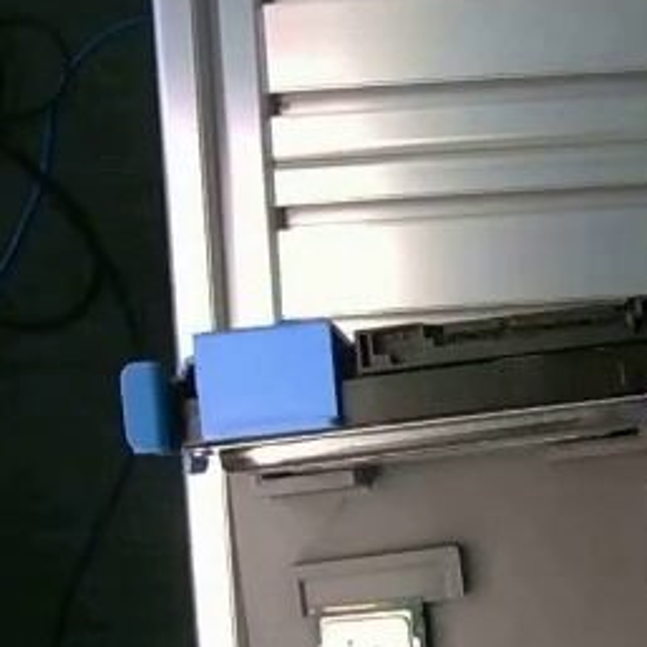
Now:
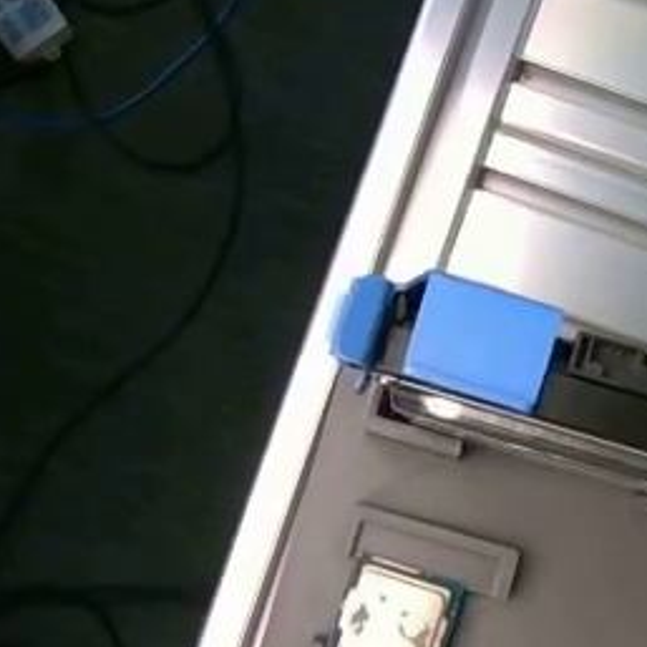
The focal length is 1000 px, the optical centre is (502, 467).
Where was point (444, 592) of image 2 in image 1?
[404, 614]
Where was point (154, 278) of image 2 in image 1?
[86, 429]
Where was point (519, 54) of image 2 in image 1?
[266, 89]
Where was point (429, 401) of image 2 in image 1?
[255, 454]
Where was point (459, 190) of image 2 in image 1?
[265, 237]
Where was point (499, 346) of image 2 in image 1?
[290, 376]
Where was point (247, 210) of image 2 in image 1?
[144, 330]
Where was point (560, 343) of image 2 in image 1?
[343, 350]
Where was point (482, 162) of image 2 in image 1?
[274, 203]
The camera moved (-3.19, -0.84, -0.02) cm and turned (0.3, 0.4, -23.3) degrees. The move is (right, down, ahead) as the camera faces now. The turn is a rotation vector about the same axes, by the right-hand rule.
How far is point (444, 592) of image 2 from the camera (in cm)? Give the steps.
Same point in image 1: (404, 614)
Lens distortion: small
With the camera's turn undone = (404, 614) rotated by (-0.3, -0.4, 23.3) degrees = (346, 567)
Shift in x = 346 − 444 = -98 px
Pixels from centre = 346 − 502 = -156 px
Depth = (focal length × move right − pixels from centre × move ahead) ÷ shift = (1000 × (-3.19) − (-156) × (-0.02)) ÷ (-98) = (-3190 − 3.12) ÷ (-98) = -3193.12 ÷ (-98) = 32.6 cm
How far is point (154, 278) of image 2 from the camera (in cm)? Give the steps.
Same point in image 1: (86, 429)
Lens distortion: small
With the camera's turn undone = (86, 429) rotated by (-0.3, -0.4, 23.3) degrees = (126, 271)
Shift in x = 126 − 154 = -28 px
Pixels from centre = 126 − 502 = -376 px
Depth = (focal length × move right − pixels from centre × move ahead) ÷ shift = (1000 × (-3.19) − (-376) × (-0.02)) ÷ (-28) = (-3190 − 7.52) ÷ (-28) = -3197.52 ÷ (-28) = 114.2 cm
